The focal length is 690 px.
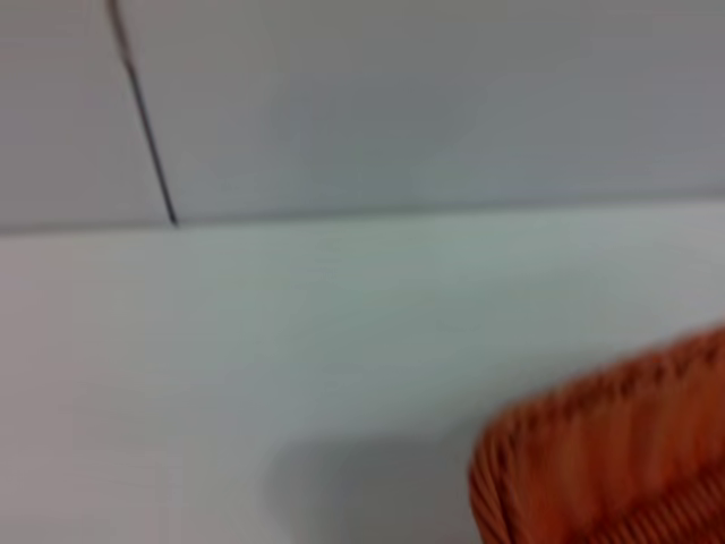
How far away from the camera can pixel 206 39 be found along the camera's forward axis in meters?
0.38

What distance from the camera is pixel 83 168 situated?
17.67 inches

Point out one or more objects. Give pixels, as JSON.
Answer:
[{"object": "orange basket", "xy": [617, 455]}]

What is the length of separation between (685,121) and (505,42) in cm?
13.6

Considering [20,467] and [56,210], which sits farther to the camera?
[56,210]

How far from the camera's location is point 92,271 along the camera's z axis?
1.528 ft

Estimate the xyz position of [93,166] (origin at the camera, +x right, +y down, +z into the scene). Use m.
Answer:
(-0.168, -0.070, 0.448)

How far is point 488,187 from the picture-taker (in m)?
0.47

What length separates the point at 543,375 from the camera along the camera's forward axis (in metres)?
0.41

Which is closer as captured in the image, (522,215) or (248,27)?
(248,27)

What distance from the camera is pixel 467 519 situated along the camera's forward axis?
35.5cm

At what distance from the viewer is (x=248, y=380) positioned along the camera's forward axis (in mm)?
409

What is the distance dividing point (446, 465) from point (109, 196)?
281 millimetres

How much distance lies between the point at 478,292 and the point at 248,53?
0.20 metres

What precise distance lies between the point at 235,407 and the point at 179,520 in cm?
6.7

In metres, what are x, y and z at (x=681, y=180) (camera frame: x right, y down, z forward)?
(0.219, -0.063, 0.469)

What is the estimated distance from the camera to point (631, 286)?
0.45 meters
